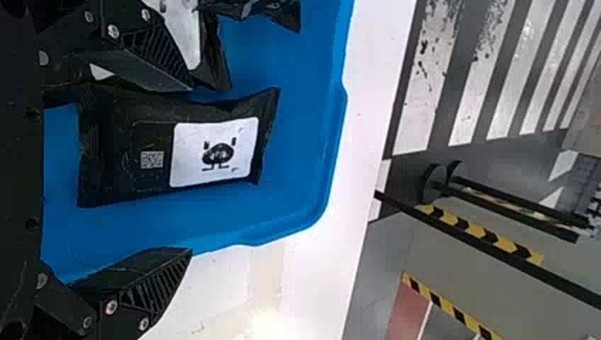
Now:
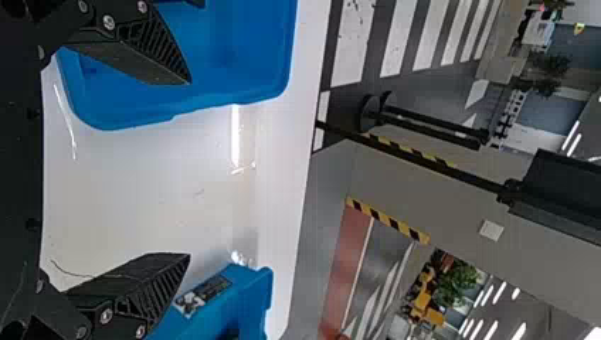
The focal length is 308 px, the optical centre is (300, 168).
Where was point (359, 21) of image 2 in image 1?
[428, 89]
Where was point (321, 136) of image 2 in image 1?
[377, 207]
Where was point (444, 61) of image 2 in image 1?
[524, 130]
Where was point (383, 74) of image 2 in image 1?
[452, 142]
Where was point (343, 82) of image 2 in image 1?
[407, 151]
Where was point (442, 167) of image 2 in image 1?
[524, 264]
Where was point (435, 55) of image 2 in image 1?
[514, 124]
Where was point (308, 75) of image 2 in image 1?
[360, 178]
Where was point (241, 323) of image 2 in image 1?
out of view
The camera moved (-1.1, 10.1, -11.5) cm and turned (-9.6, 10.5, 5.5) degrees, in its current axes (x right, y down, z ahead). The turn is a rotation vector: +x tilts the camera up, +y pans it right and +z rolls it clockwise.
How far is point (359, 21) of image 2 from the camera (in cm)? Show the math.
Match in image 1: (428, 89)
Lens distortion: small
Corrected for the turn = (428, 89) rotated by (9.6, -10.5, -5.5) degrees = (361, 28)
Shift in y = 28 − 21 = 7 px, too small to triangulate
Depth ≈ 199.3 cm
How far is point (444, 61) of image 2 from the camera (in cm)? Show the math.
Match in image 1: (524, 130)
Lens distortion: small
Corrected for the turn = (524, 130) rotated by (9.6, -10.5, -5.5) degrees = (447, 65)
Shift in y = 65 − 61 = 4 px, too small to triangulate
Depth ≈ 379.7 cm
